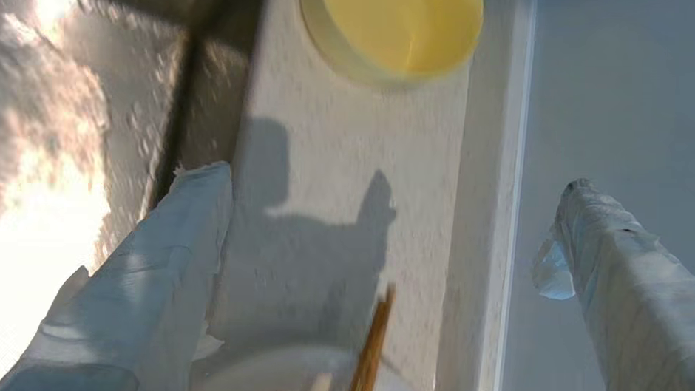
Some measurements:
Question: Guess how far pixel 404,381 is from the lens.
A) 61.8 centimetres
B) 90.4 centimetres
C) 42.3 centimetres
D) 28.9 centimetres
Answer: D

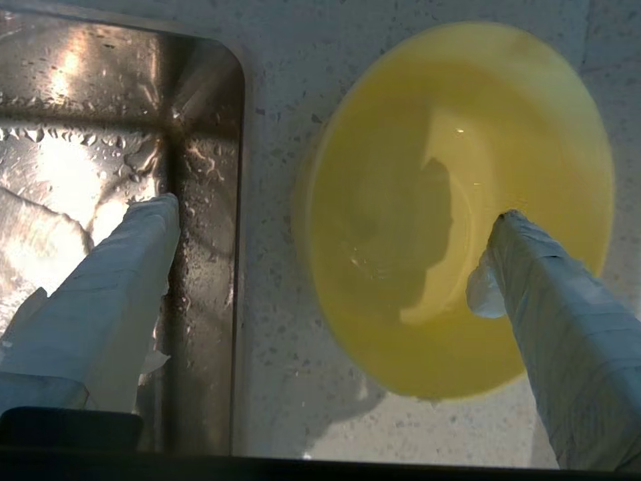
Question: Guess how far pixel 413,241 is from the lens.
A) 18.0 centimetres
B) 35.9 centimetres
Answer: A

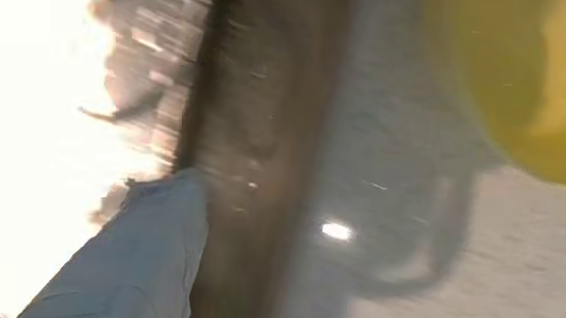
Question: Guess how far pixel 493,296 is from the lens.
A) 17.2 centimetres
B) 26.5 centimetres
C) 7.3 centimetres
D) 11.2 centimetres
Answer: B

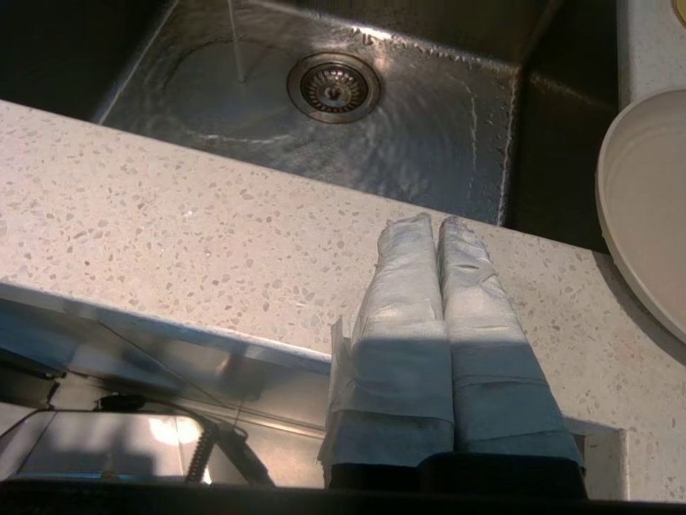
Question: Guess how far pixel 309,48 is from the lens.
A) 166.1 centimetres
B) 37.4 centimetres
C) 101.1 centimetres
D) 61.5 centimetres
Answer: D

